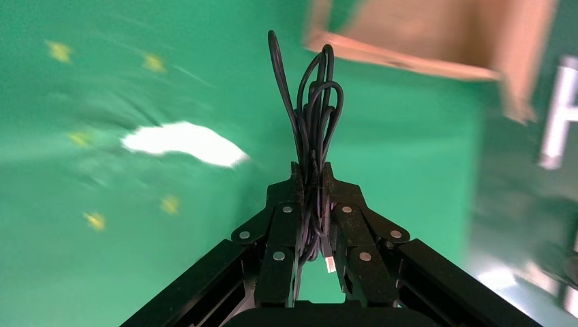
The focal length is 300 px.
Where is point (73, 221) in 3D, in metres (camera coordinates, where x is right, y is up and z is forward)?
(-0.190, -0.047, 0.256)

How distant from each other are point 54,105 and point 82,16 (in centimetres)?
7.4

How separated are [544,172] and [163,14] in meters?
0.480

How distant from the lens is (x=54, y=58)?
9.05 inches

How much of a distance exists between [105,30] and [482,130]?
395mm

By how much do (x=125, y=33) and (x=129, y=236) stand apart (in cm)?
17.5

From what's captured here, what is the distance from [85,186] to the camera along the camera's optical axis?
253mm

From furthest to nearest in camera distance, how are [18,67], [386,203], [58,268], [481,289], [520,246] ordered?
[520,246]
[386,203]
[58,268]
[18,67]
[481,289]

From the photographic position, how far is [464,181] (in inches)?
14.00

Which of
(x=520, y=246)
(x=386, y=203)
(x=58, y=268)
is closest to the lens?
(x=58, y=268)

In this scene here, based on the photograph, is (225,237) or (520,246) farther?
(520,246)

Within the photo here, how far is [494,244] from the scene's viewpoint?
0.389 meters

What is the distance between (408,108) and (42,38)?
331 millimetres

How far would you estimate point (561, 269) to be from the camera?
433 mm

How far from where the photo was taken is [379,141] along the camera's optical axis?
12.47 inches

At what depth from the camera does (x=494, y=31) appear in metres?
0.325

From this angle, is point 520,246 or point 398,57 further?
point 520,246

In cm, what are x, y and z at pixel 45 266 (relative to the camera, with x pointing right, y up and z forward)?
(-21.5, -8.7, 25.8)

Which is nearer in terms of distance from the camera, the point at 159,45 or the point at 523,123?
the point at 159,45

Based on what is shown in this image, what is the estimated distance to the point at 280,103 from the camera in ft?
0.926

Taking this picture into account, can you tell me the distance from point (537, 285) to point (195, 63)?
21.21 inches

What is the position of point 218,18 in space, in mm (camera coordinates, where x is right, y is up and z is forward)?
(-62, 127, 254)

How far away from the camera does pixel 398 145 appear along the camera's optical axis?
1.060ft
